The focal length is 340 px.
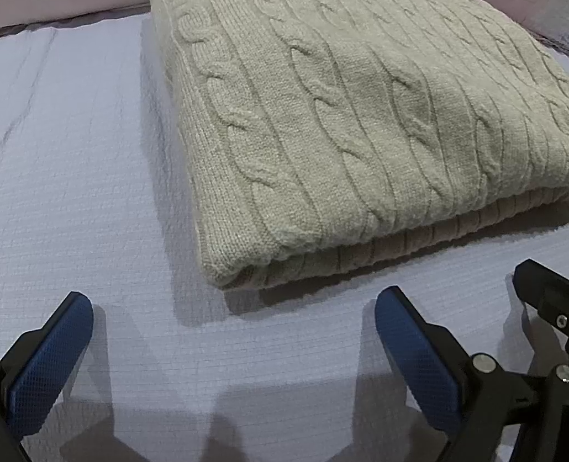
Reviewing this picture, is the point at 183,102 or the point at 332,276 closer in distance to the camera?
the point at 183,102

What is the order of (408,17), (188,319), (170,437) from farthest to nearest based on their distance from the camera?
1. (408,17)
2. (188,319)
3. (170,437)

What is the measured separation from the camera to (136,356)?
0.328 ft

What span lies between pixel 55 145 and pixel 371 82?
149 mm

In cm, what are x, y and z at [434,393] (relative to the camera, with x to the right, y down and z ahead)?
(3.9, 4.1, 7.3)

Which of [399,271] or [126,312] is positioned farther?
[399,271]

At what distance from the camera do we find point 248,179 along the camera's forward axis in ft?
0.295

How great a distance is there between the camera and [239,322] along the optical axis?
11.2 cm

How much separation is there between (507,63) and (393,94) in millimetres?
116

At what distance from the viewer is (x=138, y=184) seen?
134 mm

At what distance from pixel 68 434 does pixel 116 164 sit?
0.379 ft

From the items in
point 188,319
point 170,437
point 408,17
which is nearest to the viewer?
point 170,437

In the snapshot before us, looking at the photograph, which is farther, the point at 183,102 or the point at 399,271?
the point at 399,271

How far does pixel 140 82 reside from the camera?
16.9 cm

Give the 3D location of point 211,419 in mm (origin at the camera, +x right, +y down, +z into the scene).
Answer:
(-21, 60, 94)

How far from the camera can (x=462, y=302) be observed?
12.5cm

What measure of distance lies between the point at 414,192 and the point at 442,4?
15.0cm

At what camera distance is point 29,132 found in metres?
0.141

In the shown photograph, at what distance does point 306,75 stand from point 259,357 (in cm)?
9.2

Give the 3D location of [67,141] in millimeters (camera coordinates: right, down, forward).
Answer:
(-108, -44, 141)

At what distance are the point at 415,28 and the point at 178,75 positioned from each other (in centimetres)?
11.9

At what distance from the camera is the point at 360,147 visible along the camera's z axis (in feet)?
0.326

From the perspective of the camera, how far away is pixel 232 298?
0.116 metres
